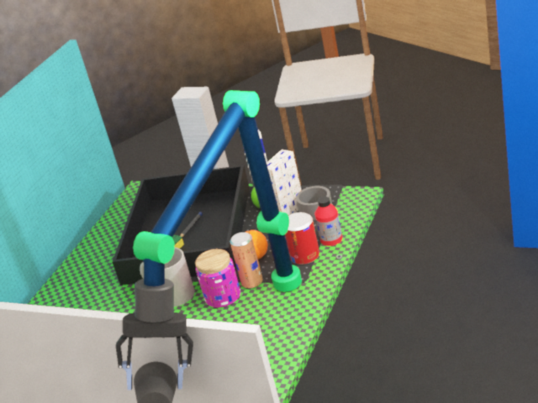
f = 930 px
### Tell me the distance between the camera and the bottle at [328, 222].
The camera is separated from the bottle at [328, 222] by 2.29 m.

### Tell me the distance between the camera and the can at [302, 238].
The camera is separated from the can at [302, 238] by 2.24 m.

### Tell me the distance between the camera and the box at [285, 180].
The camera is separated from the box at [285, 180] by 2.43 m.

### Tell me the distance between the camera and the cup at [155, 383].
The camera is separated from the cup at [155, 383] by 1.78 m.

